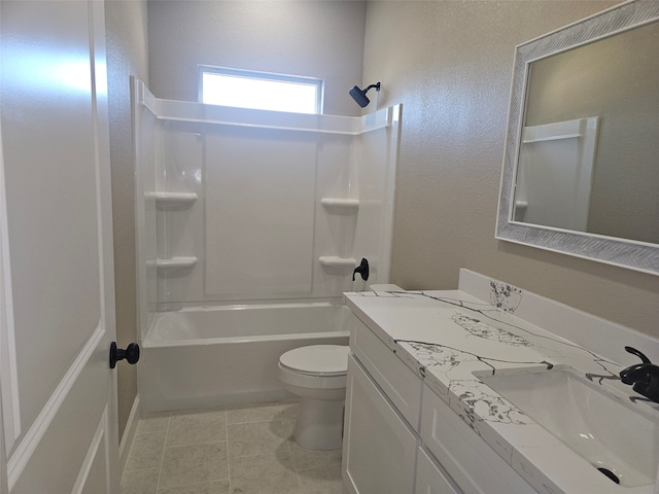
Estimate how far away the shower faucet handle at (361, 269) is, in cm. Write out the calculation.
Opposite edges: (363, 257), (363, 281)
True span ≈ 16.6 cm
Apparent span = 281 − 257 = 24 px
Focal length ≈ 410 px
Distance from the camera = focal length × true span / apparent span = 410 × 16.6 / 24 = 283.6 cm
